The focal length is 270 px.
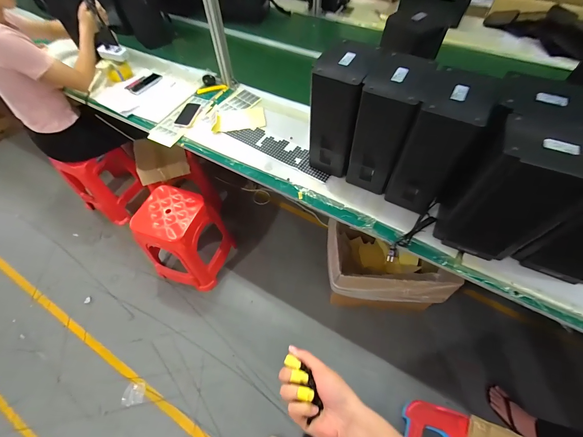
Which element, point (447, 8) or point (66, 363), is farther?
point (447, 8)

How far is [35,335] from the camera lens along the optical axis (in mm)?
1423

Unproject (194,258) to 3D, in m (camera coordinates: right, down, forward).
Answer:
(-0.459, 0.189, 1.286)

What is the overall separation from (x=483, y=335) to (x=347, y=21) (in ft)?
6.143

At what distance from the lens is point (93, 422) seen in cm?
122.1

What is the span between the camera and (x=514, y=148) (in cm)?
52.3

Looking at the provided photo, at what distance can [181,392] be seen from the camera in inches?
49.14

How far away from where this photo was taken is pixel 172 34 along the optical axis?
1.538m

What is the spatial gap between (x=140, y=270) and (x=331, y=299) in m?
1.128

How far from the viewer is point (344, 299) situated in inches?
55.11

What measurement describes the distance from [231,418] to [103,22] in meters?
1.837

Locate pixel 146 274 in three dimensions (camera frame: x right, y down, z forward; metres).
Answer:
(-0.850, 0.328, 1.591)

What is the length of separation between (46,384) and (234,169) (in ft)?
4.531

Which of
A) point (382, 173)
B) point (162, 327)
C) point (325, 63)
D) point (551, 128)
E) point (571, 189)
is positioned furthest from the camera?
point (162, 327)

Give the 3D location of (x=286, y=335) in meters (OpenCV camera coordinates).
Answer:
(-0.025, 0.616, 1.425)

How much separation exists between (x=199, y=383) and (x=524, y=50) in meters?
2.189

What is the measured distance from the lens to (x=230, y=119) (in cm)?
111.5

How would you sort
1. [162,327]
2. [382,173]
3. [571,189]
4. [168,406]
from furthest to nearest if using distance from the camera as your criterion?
[162,327] → [168,406] → [382,173] → [571,189]

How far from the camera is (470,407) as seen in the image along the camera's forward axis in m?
1.200

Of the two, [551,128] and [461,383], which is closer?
[551,128]

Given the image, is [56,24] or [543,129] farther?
[56,24]

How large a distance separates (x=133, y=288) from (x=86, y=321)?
0.267 meters

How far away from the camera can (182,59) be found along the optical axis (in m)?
1.571
